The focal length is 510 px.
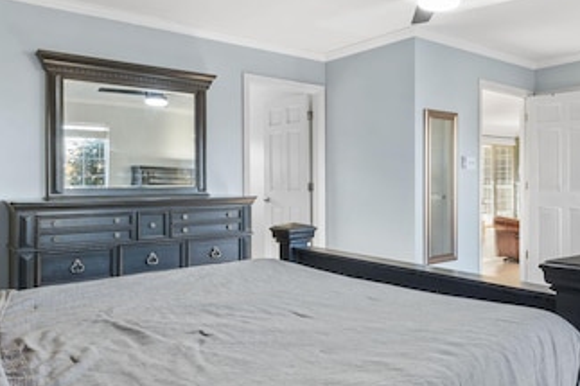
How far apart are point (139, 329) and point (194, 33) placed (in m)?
3.52

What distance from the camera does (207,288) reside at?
2.20 m

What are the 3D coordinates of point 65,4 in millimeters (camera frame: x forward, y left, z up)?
(4134, 1554, 1363)

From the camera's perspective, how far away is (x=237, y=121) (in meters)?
4.85

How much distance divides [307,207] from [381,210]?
960mm

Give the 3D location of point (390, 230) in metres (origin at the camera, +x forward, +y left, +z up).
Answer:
(4.60, -0.93, -0.34)

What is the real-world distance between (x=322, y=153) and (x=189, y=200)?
5.34 ft

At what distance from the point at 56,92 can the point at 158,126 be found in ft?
2.37

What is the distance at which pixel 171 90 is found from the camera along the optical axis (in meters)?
4.50

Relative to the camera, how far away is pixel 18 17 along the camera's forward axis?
4.03 meters

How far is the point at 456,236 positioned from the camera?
463cm

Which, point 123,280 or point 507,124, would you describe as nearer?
point 123,280

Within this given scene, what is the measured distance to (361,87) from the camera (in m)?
4.91

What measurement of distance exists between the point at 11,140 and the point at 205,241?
1.45 m

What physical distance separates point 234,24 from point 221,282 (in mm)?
2849

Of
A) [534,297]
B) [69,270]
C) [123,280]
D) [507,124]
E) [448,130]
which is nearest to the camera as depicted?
[534,297]

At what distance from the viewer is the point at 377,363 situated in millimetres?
1186

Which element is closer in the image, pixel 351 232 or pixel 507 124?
pixel 351 232

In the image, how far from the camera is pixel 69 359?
1378 mm

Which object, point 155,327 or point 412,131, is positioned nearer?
point 155,327

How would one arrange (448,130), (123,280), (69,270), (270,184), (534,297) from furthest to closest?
(270,184) > (448,130) > (69,270) > (123,280) > (534,297)

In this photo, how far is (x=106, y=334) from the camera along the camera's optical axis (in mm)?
1598

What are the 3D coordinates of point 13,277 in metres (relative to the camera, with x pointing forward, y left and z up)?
(3.85, 1.74, -0.55)
